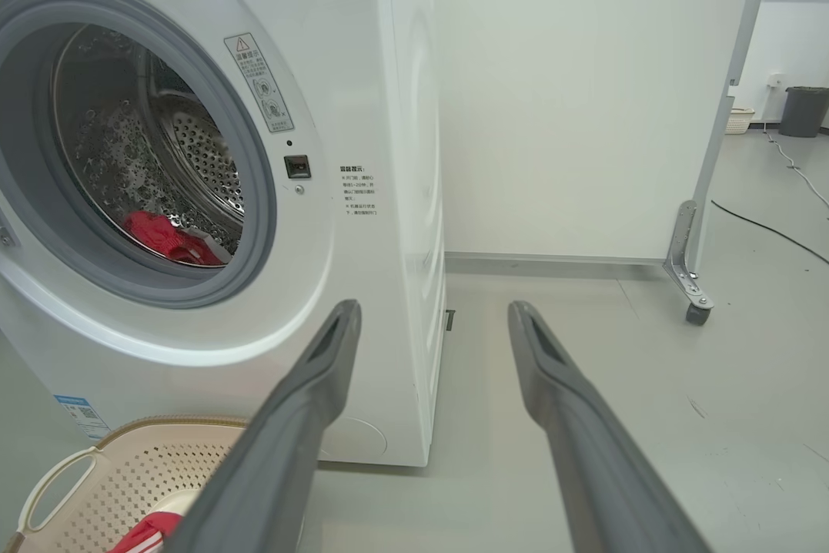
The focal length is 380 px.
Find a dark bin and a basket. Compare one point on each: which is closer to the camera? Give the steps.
Dark bin: at (807, 101), depth ≈ 208.6 cm
Basket: at (158, 457), depth ≈ 50.3 cm
Compare the depths: 50.3 < 208.6
Answer: basket
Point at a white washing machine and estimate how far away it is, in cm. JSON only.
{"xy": [185, 141], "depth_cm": 68.8}
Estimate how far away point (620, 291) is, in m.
0.924
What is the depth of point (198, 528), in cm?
5.1
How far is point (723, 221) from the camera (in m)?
1.230
